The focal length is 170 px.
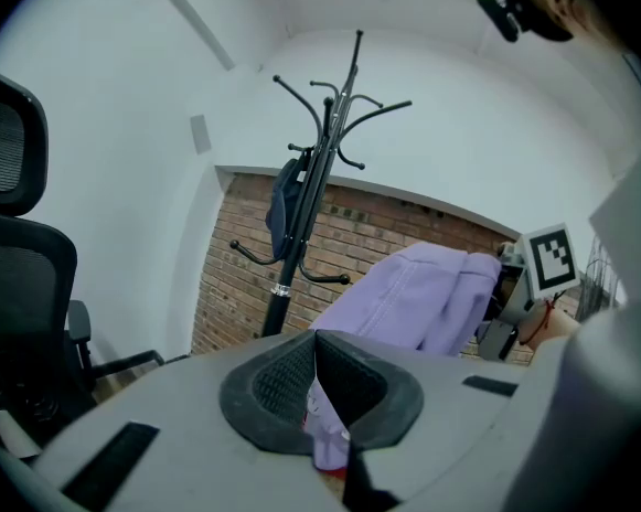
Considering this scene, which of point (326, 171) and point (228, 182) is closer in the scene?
point (326, 171)

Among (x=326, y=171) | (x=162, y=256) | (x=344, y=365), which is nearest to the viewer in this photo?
(x=344, y=365)

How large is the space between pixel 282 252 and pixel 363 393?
0.327 metres

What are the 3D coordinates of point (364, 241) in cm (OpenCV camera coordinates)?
(20.4, -6.8, 75.7)

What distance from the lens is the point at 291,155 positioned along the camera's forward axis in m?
0.701

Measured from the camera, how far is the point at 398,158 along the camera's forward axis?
1.982ft

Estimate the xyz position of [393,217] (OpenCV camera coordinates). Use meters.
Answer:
(0.341, -0.176, 0.737)

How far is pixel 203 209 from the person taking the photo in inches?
33.70

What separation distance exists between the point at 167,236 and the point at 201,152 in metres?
0.547

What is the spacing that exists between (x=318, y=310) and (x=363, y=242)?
386 mm

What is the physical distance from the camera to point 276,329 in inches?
14.66

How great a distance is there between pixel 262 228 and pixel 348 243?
0.469m

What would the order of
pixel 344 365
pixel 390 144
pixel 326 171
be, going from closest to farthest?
pixel 344 365, pixel 326 171, pixel 390 144

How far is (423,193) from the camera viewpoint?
58.0 cm

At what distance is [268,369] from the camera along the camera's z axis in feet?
0.208

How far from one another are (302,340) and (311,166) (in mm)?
382

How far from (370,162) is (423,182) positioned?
23.0 centimetres

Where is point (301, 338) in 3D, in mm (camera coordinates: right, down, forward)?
(-11, 50, 95)

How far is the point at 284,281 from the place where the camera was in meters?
0.375

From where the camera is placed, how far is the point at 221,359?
0.067 m

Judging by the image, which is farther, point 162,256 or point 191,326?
point 191,326

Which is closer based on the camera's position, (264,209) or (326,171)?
(326,171)

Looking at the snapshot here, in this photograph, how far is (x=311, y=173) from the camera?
0.367 m
